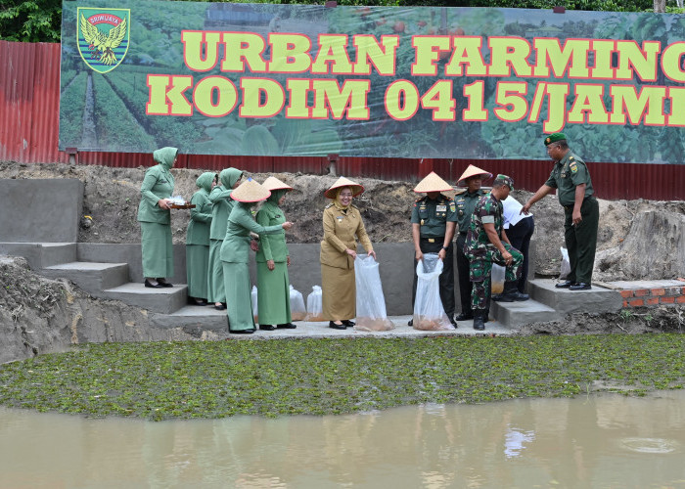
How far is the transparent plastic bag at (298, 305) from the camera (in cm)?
935.2
